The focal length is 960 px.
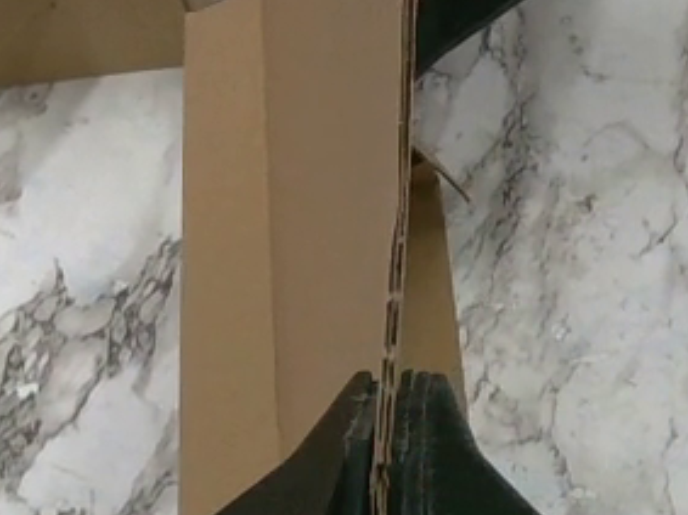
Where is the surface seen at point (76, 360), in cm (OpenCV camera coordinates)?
(-10.8, 4.2, 39.9)

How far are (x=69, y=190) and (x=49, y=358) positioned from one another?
0.079 meters

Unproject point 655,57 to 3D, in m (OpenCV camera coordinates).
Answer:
(0.149, -0.096, 0.446)

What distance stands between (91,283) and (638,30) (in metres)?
0.280

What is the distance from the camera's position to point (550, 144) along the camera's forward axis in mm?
428

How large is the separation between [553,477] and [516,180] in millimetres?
134

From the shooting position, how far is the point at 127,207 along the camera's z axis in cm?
43.1

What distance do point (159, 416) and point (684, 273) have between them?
22.5 centimetres

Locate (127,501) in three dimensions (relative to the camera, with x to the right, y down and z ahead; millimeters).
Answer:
(-82, 93, 371)

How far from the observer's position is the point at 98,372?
396mm

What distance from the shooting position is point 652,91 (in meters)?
0.438

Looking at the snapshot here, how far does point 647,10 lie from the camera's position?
1.509 feet

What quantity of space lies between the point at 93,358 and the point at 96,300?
0.026 meters

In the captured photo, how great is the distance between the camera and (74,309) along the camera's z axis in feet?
1.346

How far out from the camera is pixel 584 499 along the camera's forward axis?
35.5 cm

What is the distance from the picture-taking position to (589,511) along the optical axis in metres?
0.353

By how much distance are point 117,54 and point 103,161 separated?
0.051 meters

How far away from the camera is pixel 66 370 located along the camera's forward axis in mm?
398
